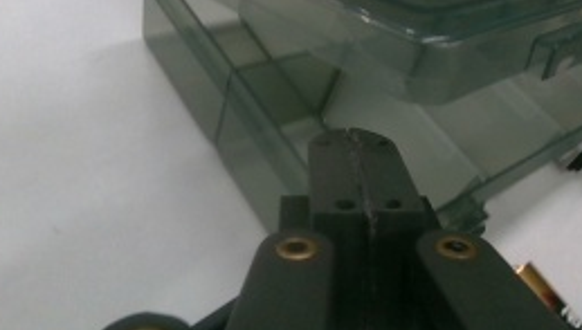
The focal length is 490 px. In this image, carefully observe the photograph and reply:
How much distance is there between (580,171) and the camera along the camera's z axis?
0.223m

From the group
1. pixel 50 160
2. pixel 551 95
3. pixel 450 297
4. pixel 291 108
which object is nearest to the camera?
pixel 450 297

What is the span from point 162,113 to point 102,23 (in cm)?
5.1

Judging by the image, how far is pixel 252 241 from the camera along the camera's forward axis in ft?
0.506

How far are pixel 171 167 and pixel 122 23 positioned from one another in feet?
0.240

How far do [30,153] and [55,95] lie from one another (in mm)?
25

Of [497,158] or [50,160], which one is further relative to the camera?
[497,158]

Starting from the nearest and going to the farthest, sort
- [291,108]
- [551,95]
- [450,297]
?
[450,297] → [291,108] → [551,95]

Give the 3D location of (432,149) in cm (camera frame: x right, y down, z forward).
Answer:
(5.8, -0.7, 19.8)

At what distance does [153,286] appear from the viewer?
0.138m

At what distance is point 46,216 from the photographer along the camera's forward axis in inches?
5.55

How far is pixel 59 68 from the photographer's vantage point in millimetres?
173

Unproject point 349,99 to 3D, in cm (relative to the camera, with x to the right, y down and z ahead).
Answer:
(2.3, -2.5, 18.8)

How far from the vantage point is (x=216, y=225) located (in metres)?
0.154

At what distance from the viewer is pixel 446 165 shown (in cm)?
19.4

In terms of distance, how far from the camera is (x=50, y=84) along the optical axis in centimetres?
16.8

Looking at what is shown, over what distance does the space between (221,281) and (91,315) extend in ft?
0.116

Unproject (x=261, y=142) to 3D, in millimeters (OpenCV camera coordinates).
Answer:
(-8, -6, 131)

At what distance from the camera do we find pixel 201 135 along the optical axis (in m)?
0.173

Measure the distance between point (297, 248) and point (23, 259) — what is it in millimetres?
95

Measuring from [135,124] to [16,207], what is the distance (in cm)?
4.5

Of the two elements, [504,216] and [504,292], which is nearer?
[504,292]
